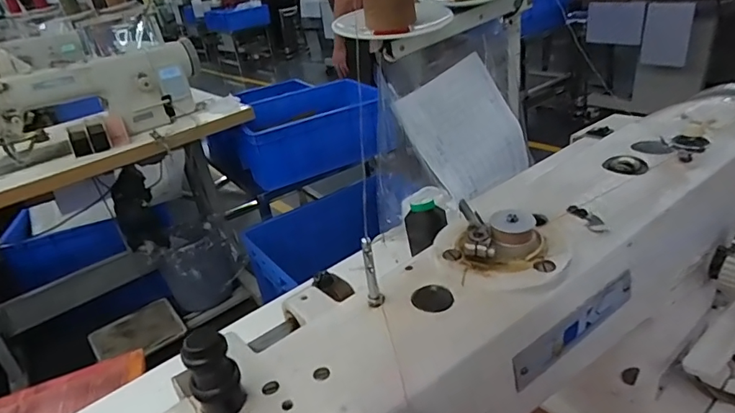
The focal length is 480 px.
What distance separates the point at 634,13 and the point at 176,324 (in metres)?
2.30

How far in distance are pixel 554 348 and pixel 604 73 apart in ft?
8.79

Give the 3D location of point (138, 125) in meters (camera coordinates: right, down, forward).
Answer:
(-0.648, -0.229, 1.357)

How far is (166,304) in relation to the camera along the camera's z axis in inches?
63.90

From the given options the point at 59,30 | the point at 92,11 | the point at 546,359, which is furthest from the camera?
the point at 59,30

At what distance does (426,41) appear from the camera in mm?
524

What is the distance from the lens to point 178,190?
1763 mm

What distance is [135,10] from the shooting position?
1549mm

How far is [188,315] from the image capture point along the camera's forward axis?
1617 millimetres

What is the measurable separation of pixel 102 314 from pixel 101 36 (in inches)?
37.54

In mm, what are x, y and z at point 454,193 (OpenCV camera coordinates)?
(117, -18, 649)

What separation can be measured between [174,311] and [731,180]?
1595mm

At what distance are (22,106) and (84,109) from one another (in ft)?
4.65

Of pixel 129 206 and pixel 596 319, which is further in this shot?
pixel 129 206

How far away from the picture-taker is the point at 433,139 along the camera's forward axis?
66.7cm

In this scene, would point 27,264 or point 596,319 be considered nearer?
point 596,319

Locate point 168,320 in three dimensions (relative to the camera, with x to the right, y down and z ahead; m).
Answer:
(-0.651, 0.375, 1.567)

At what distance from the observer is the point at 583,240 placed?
28.3 centimetres

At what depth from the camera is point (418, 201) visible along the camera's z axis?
0.56 m

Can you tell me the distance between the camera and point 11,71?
6.495ft

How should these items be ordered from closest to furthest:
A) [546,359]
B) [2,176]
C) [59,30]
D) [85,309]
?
[546,359] < [2,176] < [85,309] < [59,30]

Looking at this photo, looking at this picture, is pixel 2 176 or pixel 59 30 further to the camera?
pixel 59 30

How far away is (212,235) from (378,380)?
1.48 m
